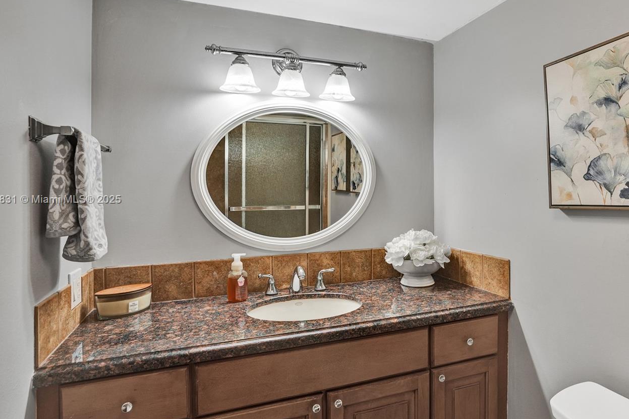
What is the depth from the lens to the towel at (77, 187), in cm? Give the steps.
Edge pixels: (74, 130), (84, 262)
True size parallel to the image plane ≈ 37.1 cm
Size in the image = √((84 - 74)² + (262 - 130)²) = 132 px
Focal length ≈ 360 px
Depth = focal length · true size / size in the image = 360 · 37.1 / 132 = 101.2 cm
